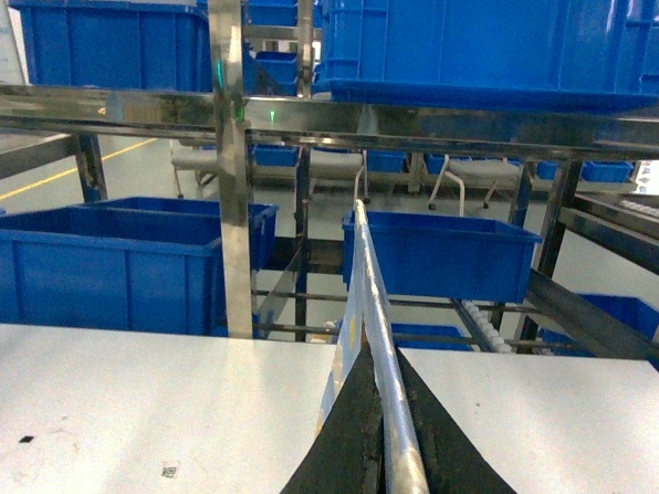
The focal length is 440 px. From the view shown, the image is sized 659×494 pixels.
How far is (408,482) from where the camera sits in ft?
0.226

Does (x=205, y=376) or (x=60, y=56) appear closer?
(x=205, y=376)

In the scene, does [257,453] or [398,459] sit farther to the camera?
[257,453]

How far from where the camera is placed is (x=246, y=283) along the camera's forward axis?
64.4cm

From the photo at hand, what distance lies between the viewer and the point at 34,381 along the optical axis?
22.82 inches

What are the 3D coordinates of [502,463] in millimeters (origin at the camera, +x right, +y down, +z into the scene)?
(191, 240, 481)

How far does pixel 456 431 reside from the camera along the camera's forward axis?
0.070m

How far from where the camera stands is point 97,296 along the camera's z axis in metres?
0.753

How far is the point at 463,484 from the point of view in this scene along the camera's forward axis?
61 mm

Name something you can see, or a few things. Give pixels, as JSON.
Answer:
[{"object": "bag", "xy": [367, 300]}]

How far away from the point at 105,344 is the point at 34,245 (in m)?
0.229

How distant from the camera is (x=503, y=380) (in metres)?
0.606

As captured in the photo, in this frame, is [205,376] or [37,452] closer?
[37,452]

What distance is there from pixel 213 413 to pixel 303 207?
0.849 metres

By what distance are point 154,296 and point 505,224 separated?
948 mm

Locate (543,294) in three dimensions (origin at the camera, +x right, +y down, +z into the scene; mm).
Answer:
(538, 120, 1105)

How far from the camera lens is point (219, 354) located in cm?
63.9

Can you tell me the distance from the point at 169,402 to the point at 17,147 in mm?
954
